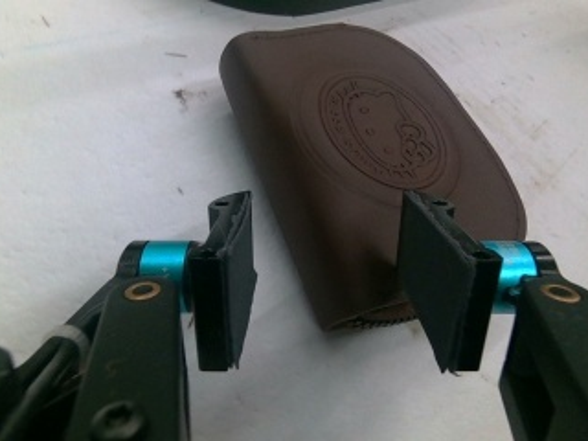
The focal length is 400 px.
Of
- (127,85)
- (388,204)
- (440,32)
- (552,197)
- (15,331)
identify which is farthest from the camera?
(440,32)

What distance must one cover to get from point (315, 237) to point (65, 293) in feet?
0.226

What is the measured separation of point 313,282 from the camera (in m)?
0.116

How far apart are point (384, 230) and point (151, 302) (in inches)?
2.78

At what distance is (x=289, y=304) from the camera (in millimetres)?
124

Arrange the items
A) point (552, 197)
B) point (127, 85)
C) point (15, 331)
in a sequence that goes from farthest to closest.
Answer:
point (552, 197)
point (127, 85)
point (15, 331)

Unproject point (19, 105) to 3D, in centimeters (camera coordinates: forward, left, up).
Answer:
(12.9, 9.0, 3.8)

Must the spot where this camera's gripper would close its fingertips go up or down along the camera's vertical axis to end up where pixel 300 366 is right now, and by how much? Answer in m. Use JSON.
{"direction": "down", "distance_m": 0.035}

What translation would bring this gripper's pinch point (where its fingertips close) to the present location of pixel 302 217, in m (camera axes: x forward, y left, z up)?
(0.004, 0.007, 0.008)

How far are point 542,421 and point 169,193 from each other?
112 mm

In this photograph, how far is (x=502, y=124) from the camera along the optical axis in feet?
0.713

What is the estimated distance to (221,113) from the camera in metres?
0.156

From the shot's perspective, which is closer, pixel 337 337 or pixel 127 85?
pixel 337 337

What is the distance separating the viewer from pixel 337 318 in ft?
0.356

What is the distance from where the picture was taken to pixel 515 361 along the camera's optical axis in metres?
0.071

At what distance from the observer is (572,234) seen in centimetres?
18.9

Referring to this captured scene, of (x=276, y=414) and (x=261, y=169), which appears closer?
(x=276, y=414)

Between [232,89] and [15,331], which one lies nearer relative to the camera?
[15,331]

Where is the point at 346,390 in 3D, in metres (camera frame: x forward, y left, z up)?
(0.116, -0.015, -0.050)

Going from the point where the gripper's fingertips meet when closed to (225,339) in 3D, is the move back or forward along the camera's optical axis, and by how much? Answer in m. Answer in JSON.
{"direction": "back", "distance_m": 0.036}

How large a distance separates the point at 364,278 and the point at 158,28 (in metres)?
0.138

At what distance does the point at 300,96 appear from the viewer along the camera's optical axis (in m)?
0.128

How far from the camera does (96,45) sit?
0.501 ft

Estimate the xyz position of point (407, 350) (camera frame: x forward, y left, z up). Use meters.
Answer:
(0.129, -0.037, -0.042)

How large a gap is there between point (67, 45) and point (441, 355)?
16.3 centimetres

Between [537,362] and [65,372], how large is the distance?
7.3 cm

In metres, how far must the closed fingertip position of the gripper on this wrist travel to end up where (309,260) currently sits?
0.007
